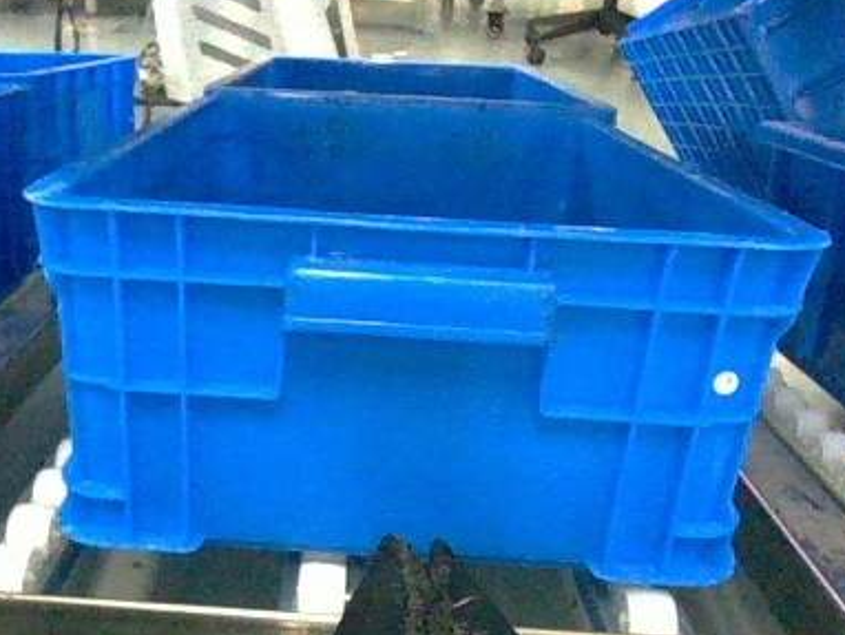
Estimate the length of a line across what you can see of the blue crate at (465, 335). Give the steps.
Physical size ~ 28.8 cm
Opposite edges: (60, 309), (770, 355)
Size in pixels = sqrt((770 - 60)**2 + (355 - 309)**2) = 711 px
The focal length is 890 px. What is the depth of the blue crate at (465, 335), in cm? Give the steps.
Depth = focal length * physical size / size in pixels = 890 * 28.8 / 711 = 36.1 cm
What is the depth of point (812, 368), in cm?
66.8
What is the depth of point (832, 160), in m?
0.634
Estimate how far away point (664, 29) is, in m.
0.977
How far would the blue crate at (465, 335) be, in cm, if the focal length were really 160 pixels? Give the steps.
Depth = focal length * physical size / size in pixels = 160 * 28.8 / 711 = 6.5 cm
